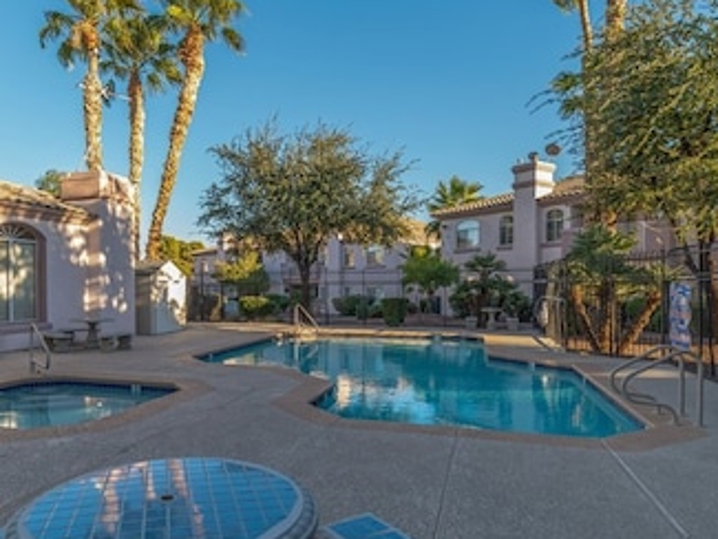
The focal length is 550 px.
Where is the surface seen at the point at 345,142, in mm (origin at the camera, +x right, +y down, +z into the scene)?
(-726, -4857, 21638)

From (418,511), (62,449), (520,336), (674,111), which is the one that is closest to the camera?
(418,511)

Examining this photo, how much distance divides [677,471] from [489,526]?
2.37 m

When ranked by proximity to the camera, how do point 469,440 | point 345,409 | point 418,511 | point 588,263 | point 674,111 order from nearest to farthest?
point 418,511, point 469,440, point 345,409, point 674,111, point 588,263

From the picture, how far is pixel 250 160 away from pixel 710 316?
1532 cm

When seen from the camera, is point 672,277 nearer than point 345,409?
No

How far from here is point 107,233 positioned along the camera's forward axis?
1519 cm

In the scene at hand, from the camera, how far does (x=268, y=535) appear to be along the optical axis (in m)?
1.93

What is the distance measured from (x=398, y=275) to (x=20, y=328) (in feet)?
65.7

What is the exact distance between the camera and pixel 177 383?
8806 mm

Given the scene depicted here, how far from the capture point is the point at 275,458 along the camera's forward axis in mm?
4984

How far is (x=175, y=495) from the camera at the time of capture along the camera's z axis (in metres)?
2.21

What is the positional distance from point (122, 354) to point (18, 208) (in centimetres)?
446

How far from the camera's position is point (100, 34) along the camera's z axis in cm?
1904

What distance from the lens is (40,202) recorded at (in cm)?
1340

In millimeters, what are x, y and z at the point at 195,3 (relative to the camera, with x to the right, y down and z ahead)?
(-6357, -10040, 20557)

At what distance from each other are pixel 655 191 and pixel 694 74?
7.11ft

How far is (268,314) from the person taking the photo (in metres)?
24.9

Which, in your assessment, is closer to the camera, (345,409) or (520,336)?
(345,409)

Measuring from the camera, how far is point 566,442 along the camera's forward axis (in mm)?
5897

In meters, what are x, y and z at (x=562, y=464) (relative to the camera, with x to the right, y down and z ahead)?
(1.77, 1.78, 5.21)

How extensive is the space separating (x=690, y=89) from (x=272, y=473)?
37.4ft

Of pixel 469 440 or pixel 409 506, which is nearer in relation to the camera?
pixel 409 506
